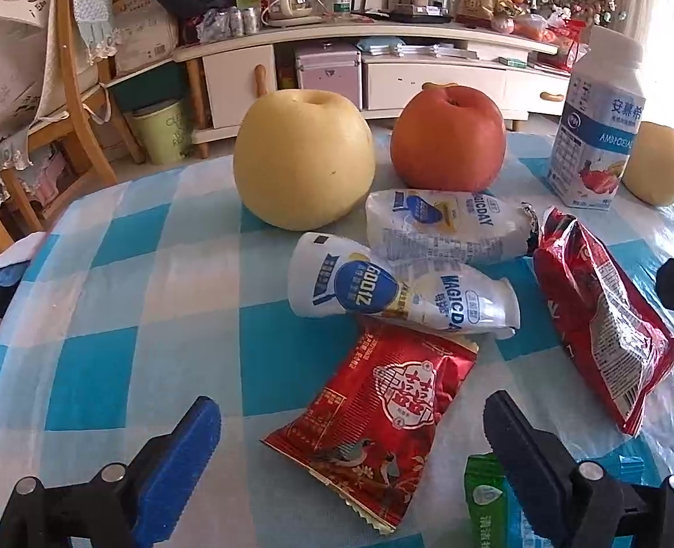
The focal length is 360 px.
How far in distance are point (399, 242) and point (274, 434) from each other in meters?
0.106

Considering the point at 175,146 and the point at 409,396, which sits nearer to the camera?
the point at 409,396

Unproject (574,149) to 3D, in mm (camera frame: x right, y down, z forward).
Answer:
(164, -91, 195)

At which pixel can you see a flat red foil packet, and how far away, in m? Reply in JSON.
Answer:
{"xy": [380, 415], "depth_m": 0.107}

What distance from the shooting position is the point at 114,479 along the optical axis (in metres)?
0.060

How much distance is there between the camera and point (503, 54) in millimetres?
1093

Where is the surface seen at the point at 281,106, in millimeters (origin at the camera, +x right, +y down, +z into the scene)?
(-28, -83, 159)

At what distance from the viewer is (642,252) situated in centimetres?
18.0

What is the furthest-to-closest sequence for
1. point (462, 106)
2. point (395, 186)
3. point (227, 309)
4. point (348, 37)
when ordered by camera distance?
point (348, 37), point (395, 186), point (462, 106), point (227, 309)

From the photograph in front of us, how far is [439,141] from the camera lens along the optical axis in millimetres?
187

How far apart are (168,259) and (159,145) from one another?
1.284 m

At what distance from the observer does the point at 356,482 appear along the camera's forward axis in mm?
98

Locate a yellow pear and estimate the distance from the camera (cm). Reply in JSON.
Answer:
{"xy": [301, 159], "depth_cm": 16.0}

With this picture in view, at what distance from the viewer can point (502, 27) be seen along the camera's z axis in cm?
102.3

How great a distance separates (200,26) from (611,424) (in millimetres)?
1309

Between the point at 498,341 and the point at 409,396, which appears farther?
the point at 498,341

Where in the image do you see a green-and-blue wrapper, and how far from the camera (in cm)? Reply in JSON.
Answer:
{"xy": [488, 535], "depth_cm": 7.9}

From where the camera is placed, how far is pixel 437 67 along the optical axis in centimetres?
109.2

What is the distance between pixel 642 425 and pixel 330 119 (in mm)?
208

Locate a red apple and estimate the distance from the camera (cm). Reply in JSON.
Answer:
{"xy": [446, 135], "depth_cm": 18.4}

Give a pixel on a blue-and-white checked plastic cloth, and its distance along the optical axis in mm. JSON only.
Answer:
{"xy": [172, 294], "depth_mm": 176}

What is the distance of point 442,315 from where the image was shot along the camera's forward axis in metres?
0.119
